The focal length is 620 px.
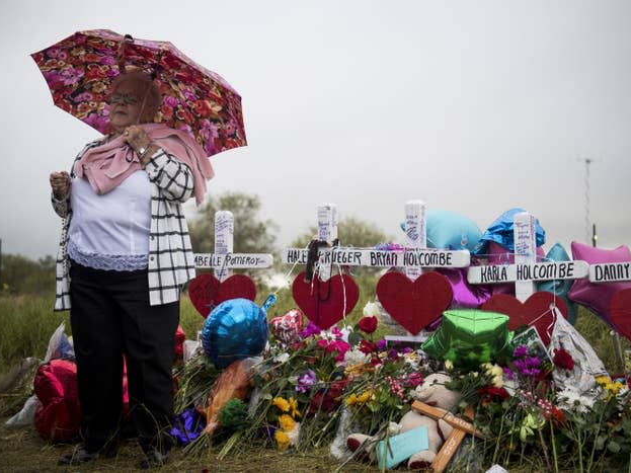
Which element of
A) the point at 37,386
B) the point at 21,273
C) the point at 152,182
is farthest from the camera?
the point at 21,273

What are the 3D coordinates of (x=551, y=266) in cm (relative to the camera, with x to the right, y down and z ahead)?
(153, 20, 401)

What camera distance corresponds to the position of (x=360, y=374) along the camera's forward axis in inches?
150

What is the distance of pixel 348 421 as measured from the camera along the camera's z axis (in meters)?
3.52

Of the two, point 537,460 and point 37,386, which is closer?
point 537,460

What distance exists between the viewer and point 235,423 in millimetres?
3622

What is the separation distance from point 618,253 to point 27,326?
237 inches

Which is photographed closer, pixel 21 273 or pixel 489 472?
pixel 489 472

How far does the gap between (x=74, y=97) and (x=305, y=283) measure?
1981mm

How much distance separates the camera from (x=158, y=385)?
3.48 meters

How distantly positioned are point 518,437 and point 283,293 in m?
6.04

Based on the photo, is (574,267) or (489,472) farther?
(574,267)

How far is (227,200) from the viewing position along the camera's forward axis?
2182 cm

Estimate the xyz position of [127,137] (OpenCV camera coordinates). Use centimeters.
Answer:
(-104, -55, 347)

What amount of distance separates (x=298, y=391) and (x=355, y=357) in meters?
0.50

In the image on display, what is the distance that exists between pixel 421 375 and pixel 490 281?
95cm

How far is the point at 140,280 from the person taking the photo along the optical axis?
3.40m

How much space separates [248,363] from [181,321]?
3310 millimetres

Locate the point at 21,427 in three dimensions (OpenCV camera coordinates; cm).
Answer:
(-208, 136, 445)

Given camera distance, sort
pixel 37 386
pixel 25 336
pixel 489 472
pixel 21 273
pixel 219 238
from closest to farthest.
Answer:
pixel 489 472, pixel 37 386, pixel 219 238, pixel 25 336, pixel 21 273

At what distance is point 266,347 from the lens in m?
4.14

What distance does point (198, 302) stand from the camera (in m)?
5.02

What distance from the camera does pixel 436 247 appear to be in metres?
4.56
